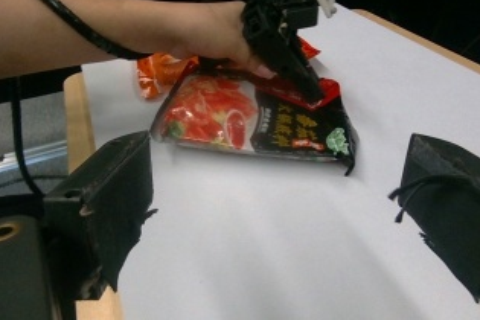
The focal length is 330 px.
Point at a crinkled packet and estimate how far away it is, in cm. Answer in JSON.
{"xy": [233, 112], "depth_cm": 35.6}
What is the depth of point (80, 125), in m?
0.417
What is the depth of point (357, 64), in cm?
48.3
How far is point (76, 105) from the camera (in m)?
0.454
